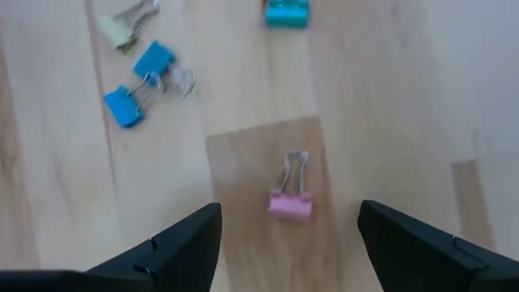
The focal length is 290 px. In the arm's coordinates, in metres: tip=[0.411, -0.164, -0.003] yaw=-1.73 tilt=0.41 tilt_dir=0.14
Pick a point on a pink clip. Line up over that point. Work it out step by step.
Pink clip: pixel (291, 202)
Where the gripper would land: (293, 216)
Gap right in the picture ≈ 0.000 m
Gap up in the picture ≈ 0.005 m
Picture right, in the arm's axes = (cos(yaw), sin(yaw)) = (cos(-1.73), sin(-1.73)) = (-0.159, -0.987)
Picture up, in the arm's axes = (-sin(yaw), cos(yaw)) = (0.987, -0.159)
Move = gap right × picture right + gap up × picture up = 0.000 × (-0.159, -0.987) + 0.005 × (0.987, -0.159) = (0.005, -0.001) m
Target = tip + move = (0.411, -0.164) + (0.005, -0.001) = (0.416, -0.165) m
Distance to move = √(0.005² + (-0.001)²) = 0.005 m
Lined up to begin with (within 0.02 m)? 0.005 < 0.02, so yes
